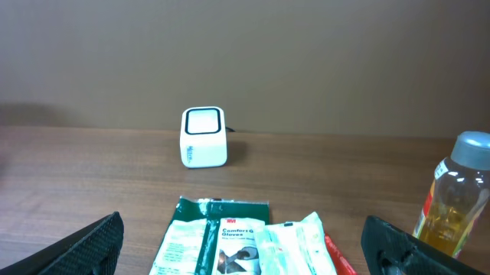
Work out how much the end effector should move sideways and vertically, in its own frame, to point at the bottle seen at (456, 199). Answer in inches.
right 7.9 inches / down 3.1 inches
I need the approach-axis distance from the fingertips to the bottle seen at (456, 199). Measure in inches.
4.5 inches
